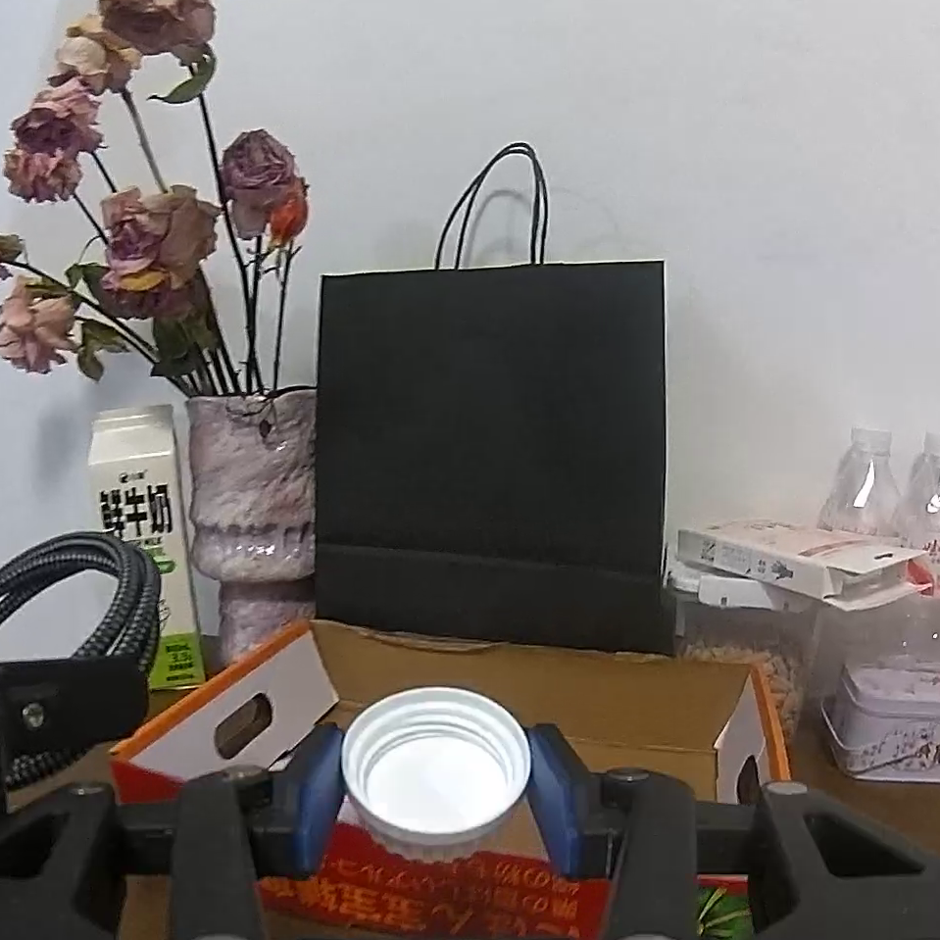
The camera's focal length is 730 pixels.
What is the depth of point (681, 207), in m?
0.49
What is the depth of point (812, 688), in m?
0.48
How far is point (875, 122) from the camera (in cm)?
41.4
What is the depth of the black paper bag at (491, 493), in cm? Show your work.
Real size ≈ 25.6 cm
Edge pixels: (485, 268), (495, 641)
Size in pixels = √((495 - 485)² + (641 - 268)²) = 373 px
Distance from the camera = focal length × real size / size in pixels = 730 × 25.6 / 373 = 50.1 cm
